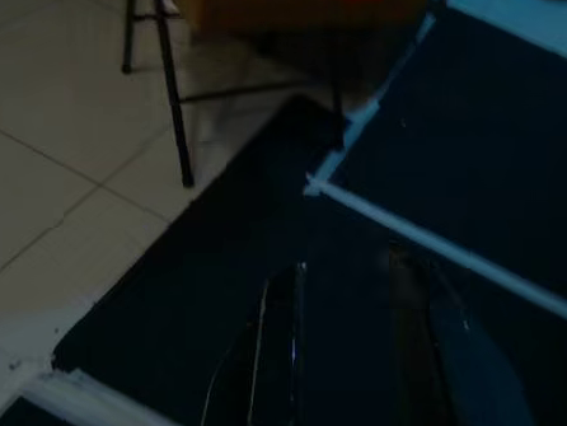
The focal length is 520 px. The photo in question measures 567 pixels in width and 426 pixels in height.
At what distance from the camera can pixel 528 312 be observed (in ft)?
3.369

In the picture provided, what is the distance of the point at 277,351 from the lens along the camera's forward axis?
0.078 m

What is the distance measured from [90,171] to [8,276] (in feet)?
0.941

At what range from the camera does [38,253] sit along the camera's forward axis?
0.986 metres

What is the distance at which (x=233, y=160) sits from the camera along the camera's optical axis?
1.184 meters

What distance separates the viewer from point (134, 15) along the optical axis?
3.757 feet

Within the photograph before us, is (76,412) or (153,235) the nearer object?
(76,412)

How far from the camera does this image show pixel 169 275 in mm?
952

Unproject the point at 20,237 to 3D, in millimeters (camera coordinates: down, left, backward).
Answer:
(45, 496, -1008)

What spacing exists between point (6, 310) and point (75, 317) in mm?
115

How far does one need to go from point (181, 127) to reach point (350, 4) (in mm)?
423

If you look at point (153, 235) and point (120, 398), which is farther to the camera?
point (153, 235)

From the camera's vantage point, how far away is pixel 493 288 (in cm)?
105.3

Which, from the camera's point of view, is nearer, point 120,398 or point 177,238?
point 120,398

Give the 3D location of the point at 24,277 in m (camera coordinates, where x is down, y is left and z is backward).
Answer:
(0.115, 0.458, -0.946)

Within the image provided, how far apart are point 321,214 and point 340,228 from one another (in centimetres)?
5.3

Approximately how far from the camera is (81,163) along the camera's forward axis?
114.8 centimetres

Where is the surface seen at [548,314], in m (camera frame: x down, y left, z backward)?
(0.206, -0.536, -1.030)

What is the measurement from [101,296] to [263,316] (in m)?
0.910

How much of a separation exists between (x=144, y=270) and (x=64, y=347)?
0.181m

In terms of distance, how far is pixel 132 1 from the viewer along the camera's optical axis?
1.103 m
